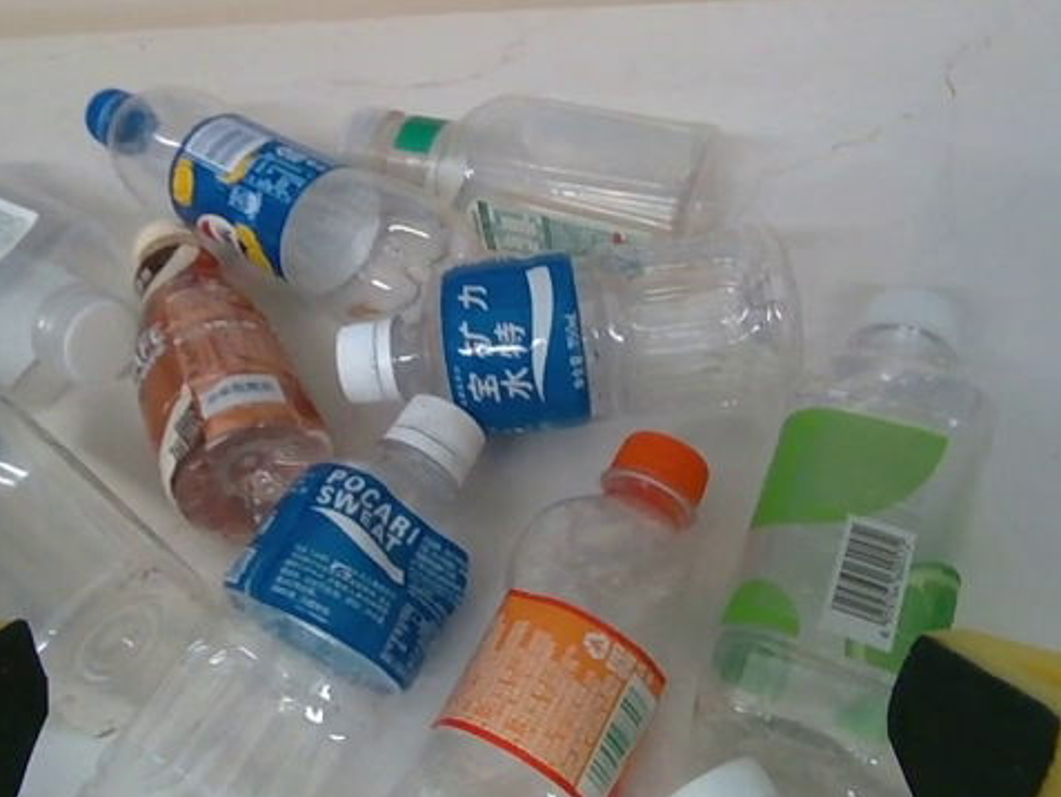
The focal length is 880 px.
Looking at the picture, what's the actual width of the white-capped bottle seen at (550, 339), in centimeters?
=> around 5.8 cm
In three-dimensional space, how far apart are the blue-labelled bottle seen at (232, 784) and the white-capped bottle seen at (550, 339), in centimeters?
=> around 16.9 cm
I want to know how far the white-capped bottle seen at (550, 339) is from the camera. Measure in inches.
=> around 11.3 in
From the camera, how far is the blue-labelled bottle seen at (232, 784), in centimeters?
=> around 26.4 cm
